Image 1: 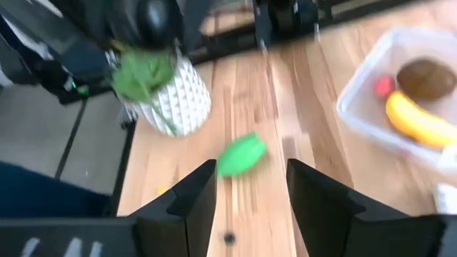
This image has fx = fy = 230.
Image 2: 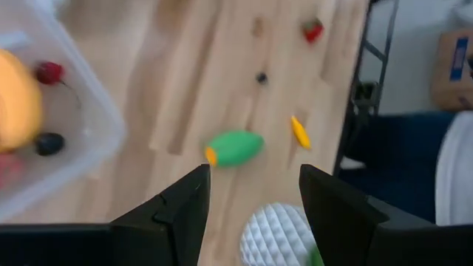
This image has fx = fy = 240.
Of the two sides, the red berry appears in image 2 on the left.
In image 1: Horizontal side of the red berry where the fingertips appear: left
